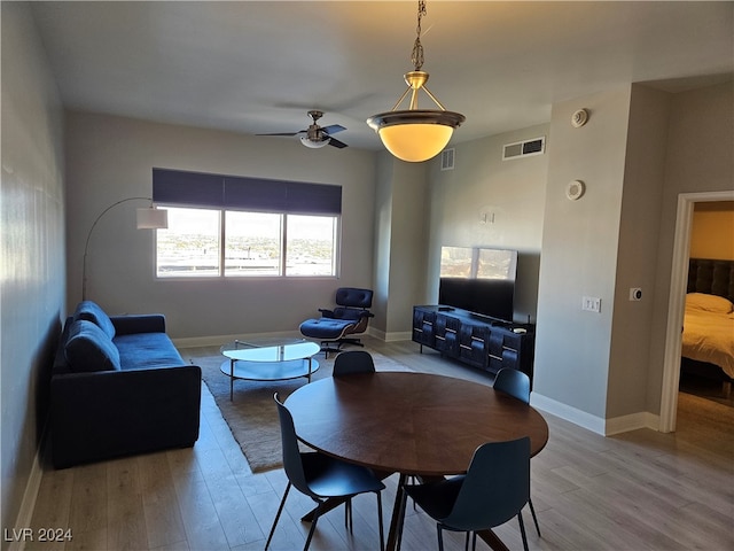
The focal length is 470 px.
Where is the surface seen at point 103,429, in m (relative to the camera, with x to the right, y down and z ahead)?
(-1.72, 1.01, 3.05)

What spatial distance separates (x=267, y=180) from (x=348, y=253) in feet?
5.28

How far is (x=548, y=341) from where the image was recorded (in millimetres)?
4297

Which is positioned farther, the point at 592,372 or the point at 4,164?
the point at 592,372

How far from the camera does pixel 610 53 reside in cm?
306

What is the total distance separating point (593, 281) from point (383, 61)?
2442mm

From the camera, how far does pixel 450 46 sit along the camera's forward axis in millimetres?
3047

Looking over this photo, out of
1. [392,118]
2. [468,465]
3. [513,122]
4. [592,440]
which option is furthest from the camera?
[513,122]

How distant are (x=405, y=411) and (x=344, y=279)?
4960mm

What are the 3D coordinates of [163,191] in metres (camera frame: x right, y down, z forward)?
(-2.59, -1.07, 5.93)

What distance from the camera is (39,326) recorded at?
10.5ft

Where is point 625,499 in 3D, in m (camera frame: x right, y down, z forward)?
(1.59, 1.38, 2.87)

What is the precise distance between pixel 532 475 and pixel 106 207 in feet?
17.7

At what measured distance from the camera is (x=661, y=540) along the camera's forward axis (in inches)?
97.7

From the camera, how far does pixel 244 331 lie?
21.6 feet

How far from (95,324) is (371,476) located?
9.82ft

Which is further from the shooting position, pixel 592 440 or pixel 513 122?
pixel 513 122

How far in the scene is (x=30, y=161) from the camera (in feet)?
9.23

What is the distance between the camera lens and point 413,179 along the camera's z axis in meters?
6.93

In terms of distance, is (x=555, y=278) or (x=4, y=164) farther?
(x=555, y=278)

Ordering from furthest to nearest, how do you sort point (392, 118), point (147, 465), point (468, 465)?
point (147, 465) → point (392, 118) → point (468, 465)

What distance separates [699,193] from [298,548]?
379cm

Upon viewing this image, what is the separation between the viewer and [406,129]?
2178 mm
